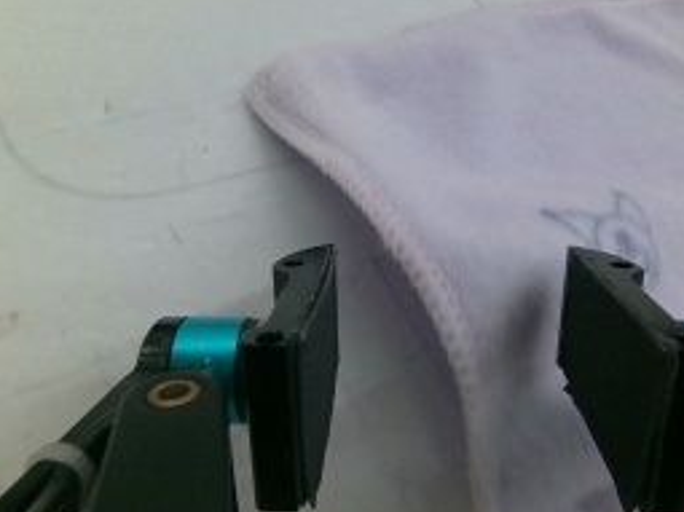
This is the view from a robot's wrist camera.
Q: Please report the distance between the lens and point (36, 403). Report lengths in inches. Roughly is fine. Number only.
A: 4
Q: Please report the distance between the lens and point (46, 355). Report lengths in inches. Roughly is fine. Number only.
A: 4
Q: Please report the distance between the lens and point (46, 387). Report lengths in inches. Roughly is fine. Number only.
A: 4
